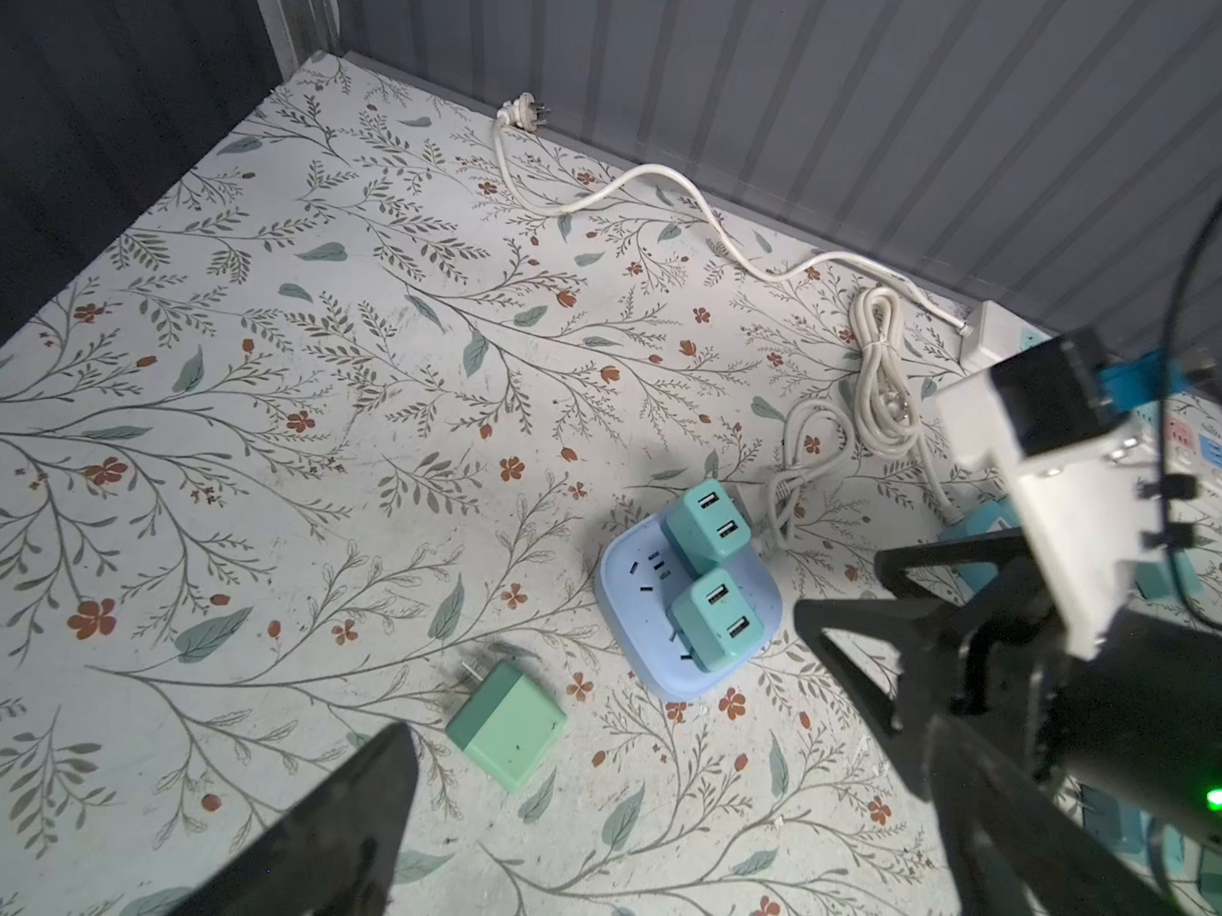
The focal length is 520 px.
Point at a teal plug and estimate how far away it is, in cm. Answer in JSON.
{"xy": [713, 617], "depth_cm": 25.9}
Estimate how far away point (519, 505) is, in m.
0.334
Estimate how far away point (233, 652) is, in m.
0.259
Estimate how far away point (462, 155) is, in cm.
46.2
